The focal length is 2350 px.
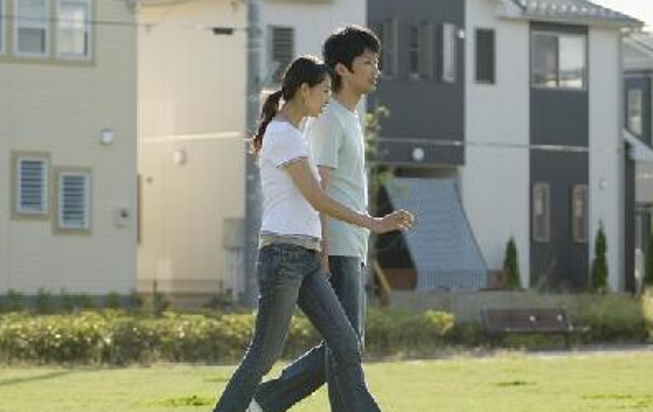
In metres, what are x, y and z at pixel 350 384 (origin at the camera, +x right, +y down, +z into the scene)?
(0.12, 0.90, 11.86)

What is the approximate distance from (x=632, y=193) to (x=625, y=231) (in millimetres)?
1052

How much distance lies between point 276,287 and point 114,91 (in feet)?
113

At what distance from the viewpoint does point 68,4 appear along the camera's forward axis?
149 ft

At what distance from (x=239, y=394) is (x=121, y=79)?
112 feet

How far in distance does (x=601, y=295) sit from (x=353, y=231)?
32184mm

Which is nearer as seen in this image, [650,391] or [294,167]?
[294,167]

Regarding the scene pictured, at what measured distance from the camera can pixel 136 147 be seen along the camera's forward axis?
152 feet

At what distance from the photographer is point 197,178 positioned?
164ft

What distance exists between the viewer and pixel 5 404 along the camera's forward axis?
1899 cm

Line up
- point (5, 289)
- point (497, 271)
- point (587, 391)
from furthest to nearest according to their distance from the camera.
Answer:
point (497, 271) > point (5, 289) > point (587, 391)

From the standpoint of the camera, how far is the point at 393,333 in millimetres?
34418

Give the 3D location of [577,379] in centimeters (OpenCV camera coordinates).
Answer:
(258, 179, 2409)

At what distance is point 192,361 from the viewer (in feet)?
102

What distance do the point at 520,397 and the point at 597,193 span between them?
1442 inches

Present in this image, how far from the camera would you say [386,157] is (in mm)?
50599

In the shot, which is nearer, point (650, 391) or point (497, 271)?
point (650, 391)

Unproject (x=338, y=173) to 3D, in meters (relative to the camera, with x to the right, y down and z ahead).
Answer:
(0.06, -0.17, 12.17)

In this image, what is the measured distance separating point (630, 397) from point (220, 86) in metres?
30.4

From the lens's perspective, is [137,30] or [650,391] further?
[137,30]

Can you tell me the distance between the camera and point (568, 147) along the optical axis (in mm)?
55242

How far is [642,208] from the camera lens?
64.4 meters

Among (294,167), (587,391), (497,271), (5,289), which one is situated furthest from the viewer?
(497,271)
